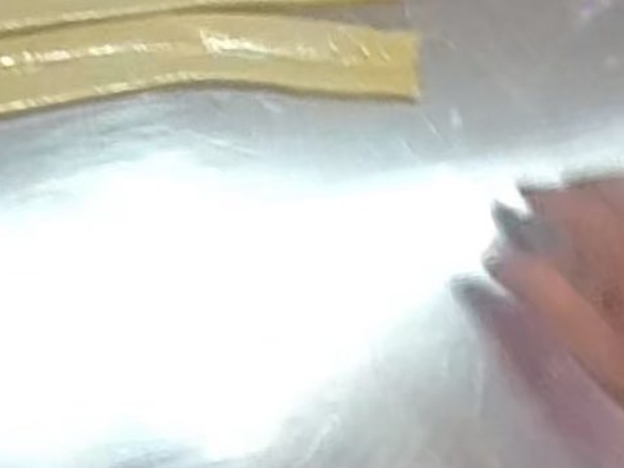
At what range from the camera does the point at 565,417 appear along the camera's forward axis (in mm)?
496

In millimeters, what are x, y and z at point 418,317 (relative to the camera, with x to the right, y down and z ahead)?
(51, 42, 487)

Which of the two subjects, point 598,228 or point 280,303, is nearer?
point 598,228

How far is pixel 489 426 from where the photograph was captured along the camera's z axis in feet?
1.597

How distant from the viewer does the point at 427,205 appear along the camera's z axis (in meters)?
0.504

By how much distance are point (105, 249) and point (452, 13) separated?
24.1 cm

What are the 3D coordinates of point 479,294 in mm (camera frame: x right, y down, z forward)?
(82, 29, 492)

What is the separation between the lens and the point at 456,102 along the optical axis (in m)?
0.524

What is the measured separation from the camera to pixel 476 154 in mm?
519

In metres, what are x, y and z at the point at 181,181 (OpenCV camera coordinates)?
(-0.071, -0.028, 0.487)

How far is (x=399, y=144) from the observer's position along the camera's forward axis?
0.509 metres

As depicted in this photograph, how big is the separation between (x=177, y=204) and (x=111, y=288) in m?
0.058

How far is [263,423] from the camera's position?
477 mm

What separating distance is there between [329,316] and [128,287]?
10.6cm

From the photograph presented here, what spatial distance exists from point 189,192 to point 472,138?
0.159 m

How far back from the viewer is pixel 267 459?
47.4 centimetres

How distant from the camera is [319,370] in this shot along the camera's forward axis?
0.484 metres

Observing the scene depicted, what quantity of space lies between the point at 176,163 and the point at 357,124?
10.2 cm

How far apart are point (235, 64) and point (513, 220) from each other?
0.171 meters

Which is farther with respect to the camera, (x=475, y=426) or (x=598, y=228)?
(x=475, y=426)
